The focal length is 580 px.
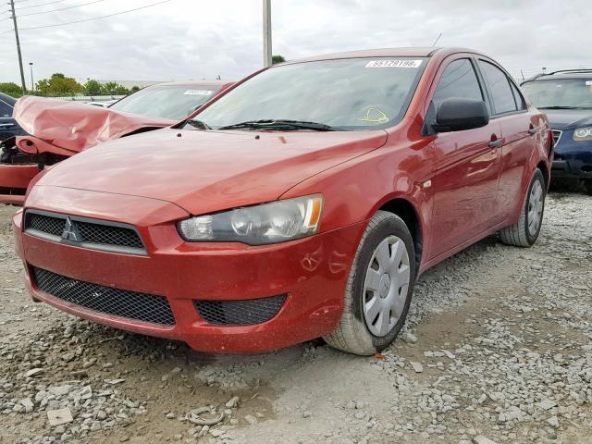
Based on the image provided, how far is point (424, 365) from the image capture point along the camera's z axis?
2.79 m

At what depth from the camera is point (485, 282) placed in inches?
159

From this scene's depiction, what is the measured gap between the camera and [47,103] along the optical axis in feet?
15.8

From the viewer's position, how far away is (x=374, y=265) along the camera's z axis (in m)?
2.70

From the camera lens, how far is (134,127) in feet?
15.6

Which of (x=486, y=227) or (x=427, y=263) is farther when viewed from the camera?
(x=486, y=227)

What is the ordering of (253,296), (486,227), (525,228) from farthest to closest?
(525,228)
(486,227)
(253,296)

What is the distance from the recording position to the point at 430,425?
230cm

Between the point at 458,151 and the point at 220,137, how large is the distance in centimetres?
139

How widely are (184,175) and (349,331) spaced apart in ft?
3.29

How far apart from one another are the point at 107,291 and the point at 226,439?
30.7 inches

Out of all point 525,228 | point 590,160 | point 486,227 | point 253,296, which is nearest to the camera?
point 253,296

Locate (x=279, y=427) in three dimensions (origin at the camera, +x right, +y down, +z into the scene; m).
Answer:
(-0.06, 0.80, 2.28)

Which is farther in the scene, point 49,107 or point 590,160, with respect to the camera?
point 590,160

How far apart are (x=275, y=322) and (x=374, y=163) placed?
892mm

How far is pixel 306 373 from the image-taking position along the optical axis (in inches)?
106

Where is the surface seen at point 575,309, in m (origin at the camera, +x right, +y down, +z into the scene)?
(1.70, 0.53, 3.54)

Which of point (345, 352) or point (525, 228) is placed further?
point (525, 228)

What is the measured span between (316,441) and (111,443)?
763mm

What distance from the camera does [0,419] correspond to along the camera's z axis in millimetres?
2305

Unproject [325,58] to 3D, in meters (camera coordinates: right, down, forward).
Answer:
(0.19, -1.08, 3.88)

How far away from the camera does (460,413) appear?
7.83ft

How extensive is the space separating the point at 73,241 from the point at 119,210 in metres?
0.28
